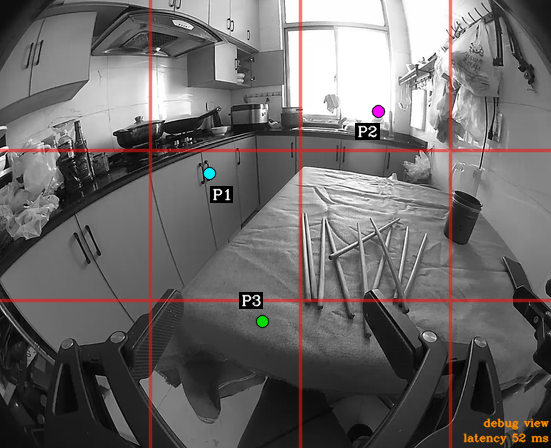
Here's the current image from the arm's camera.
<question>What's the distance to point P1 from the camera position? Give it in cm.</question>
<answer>Looks like 117.5 centimetres.</answer>
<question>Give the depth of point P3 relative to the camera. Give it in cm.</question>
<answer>I'd say 22.1 centimetres.</answer>
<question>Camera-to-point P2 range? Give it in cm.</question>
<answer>Approximately 169.9 centimetres.</answer>
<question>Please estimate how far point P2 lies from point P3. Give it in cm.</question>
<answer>Best guess: 223.7 centimetres.</answer>
